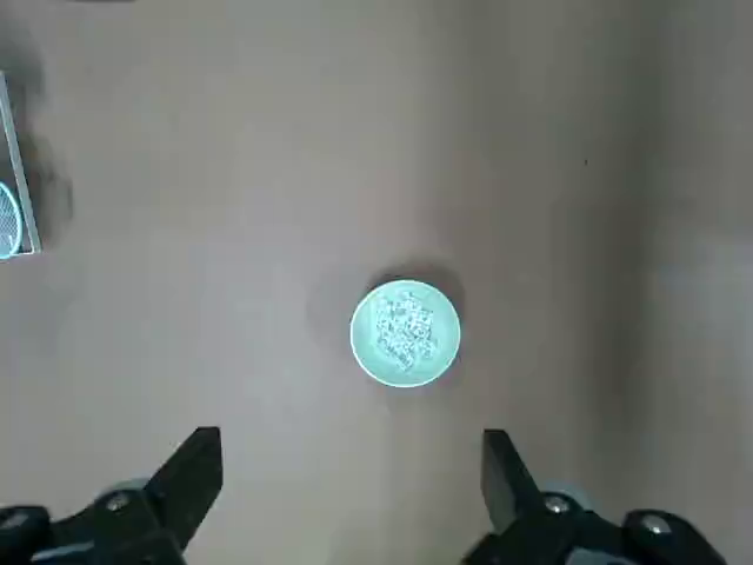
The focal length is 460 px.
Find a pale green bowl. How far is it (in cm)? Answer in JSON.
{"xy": [378, 364], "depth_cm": 58.7}
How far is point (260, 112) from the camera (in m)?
0.57
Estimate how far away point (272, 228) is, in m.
0.59
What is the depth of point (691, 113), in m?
0.58
